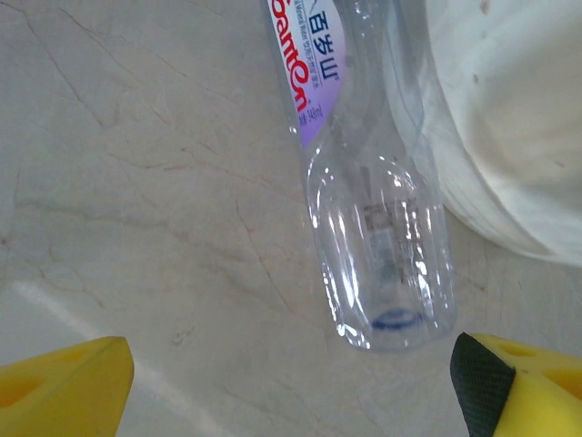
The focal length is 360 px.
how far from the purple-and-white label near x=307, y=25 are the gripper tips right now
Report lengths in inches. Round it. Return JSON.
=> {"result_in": 4}
